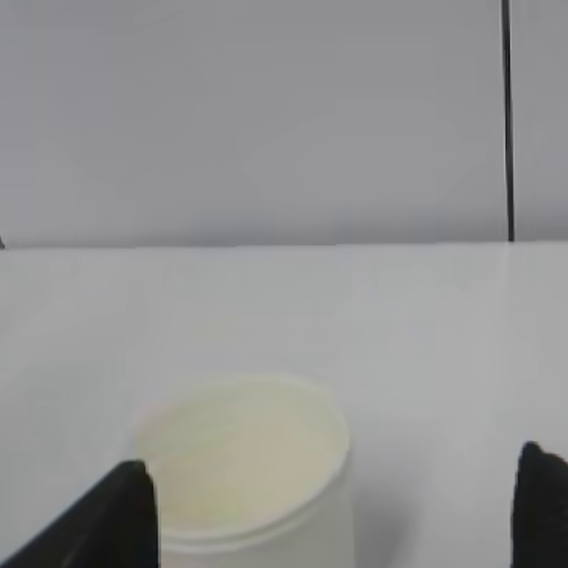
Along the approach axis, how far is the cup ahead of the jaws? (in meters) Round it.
approx. 0.07 metres
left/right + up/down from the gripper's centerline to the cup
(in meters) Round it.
0.02 metres to the left, 0.06 metres down
